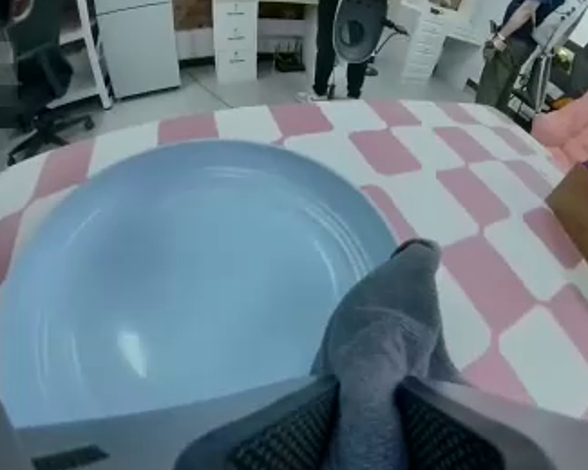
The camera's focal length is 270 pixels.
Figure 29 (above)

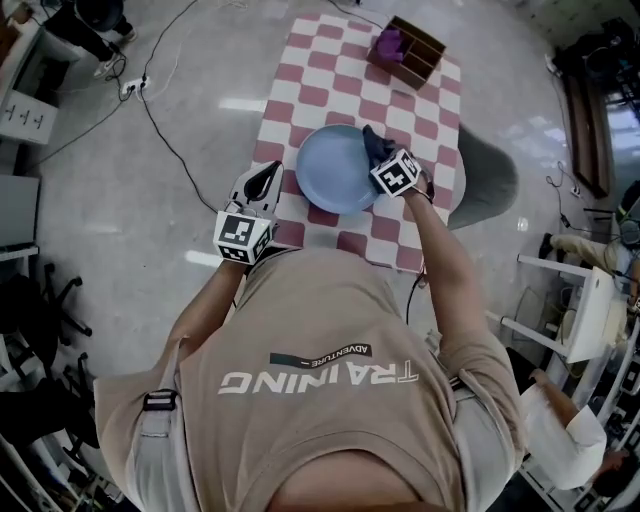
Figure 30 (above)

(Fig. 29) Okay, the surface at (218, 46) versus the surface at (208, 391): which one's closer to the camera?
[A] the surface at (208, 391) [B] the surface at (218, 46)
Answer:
A
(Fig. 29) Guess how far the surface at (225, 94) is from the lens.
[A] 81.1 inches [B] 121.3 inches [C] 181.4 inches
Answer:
A
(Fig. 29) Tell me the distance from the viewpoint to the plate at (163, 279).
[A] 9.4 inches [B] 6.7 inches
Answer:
B
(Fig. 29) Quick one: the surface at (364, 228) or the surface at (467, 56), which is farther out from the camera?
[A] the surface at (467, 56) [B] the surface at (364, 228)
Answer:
A
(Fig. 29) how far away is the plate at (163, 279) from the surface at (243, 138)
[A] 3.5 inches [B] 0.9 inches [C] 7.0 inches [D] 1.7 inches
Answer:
C
